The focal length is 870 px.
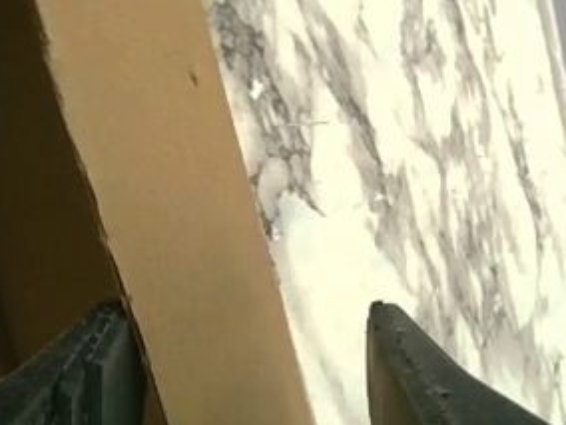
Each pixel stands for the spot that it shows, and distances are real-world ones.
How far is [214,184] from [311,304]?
0.18 metres

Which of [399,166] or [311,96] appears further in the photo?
[399,166]

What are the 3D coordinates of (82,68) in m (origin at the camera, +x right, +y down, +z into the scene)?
(-0.032, -0.023, 0.140)

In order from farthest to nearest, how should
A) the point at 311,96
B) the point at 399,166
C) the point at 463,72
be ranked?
the point at 463,72 > the point at 399,166 > the point at 311,96

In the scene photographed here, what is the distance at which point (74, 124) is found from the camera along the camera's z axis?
0.14 m

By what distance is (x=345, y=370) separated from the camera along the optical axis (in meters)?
0.35

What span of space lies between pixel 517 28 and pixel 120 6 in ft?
1.38

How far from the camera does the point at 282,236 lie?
32.7 centimetres

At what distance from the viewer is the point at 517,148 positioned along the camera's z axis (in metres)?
0.50

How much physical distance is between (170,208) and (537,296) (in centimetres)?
39.0

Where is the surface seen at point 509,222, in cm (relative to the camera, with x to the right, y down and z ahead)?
(12.7, 0.6, 48.4)

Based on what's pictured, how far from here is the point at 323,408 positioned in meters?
0.33

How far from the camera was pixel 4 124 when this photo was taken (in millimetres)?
216

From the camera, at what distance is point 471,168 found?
455mm

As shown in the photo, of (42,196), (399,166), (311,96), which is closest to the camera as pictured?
(42,196)

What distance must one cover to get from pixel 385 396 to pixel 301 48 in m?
0.25

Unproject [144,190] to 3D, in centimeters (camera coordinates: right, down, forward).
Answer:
(-2.3, -0.4, 14.7)

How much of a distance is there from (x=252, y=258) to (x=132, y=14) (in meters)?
0.05

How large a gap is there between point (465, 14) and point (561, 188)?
14.1 cm

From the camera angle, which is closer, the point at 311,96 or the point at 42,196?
the point at 42,196

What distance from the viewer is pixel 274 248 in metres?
0.32

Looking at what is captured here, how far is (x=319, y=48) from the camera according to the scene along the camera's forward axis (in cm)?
36.2
